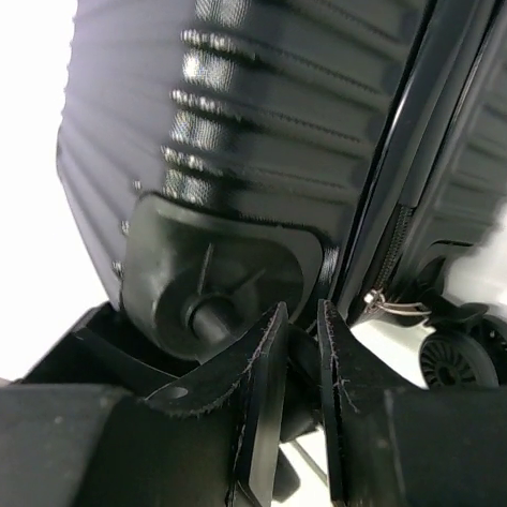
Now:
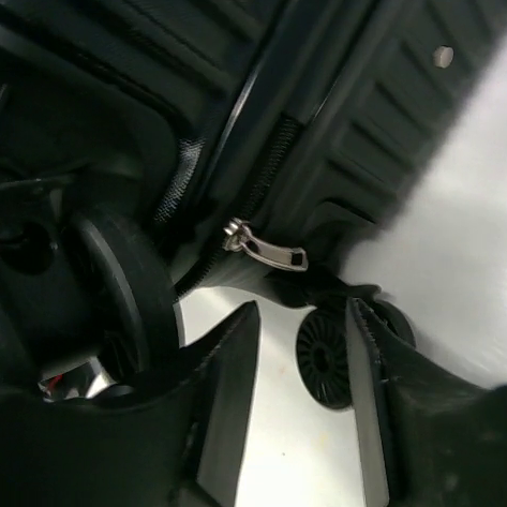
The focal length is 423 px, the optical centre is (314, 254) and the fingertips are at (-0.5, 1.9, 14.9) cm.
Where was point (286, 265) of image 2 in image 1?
[410, 312]
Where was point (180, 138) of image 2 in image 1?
[324, 244]
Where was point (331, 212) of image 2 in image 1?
[437, 250]
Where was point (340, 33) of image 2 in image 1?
[435, 125]
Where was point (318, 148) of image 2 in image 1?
[425, 213]
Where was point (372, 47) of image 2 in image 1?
[462, 122]
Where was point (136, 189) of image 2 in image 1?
[297, 289]
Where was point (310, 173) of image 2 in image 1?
[420, 231]
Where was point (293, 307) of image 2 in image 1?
[408, 326]
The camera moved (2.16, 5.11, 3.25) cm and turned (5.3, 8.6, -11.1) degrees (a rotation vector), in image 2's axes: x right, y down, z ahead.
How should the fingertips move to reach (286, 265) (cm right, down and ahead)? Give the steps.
In image 1: (410, 312)
Lens distortion: small
Corrected for the turn = (410, 312) rotated by (-5.3, -8.6, 11.1) degrees = (330, 362)
Disparity in y = 362 - 265 = 97 px
Pixels from centre = 362 - 254 = 108 px
Depth = (focal length * move down - pixels from centre * move ahead) / disparity = (423 * 5.11 - 108 * 3.25) / 97 = (2161.53 - 351) / 97 = 1810.53 / 97 = 18.7 cm
Right of the camera = (x - centre x) * depth / focal length = (286 - 314) * 18.7 / 423 = -1.2 cm
Down from the camera = (y - centre y) * depth / focal length = (265 - 254) * 18.7 / 423 = 0.5 cm
From the fingertips = (right, down, depth) - fingertips = (-1.2, 0.5, 18.7) - (-0.5, 1.9, 14.9) = (-0.7, -1.4, 3.8) cm
Is that point where the fingertips would close? no
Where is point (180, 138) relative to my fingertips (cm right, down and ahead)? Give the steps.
In image 1: (324, 244)
Lens distortion: small
Corrected for the turn = (324, 244) rotated by (-5.3, -8.6, 11.1) degrees = (258, 279)
Disparity in y = 279 - 138 = 141 px
Pixels from centre = 279 - 254 = 25 px
Depth = (focal length * move down - pixels from centre * move ahead) / disparity = (423 * 5.11 - 25 * 3.25) / 141 = (2161.53 - 81.25) / 141 = 2080.28 / 141 = 14.8 cm
Right of the camera = (x - centre x) * depth / focal length = (180 - 314) * 14.8 / 423 = -4.7 cm
Down from the camera = (y - centre y) * depth / focal length = (138 - 254) * 14.8 / 423 = -4.1 cm
From the fingertips = (right, down, depth) - fingertips = (-4.7, -4.1, 14.8) - (-0.5, 1.9, 14.9) = (-4.2, -6.0, -0.1) cm
Is that point where the fingertips would close? no
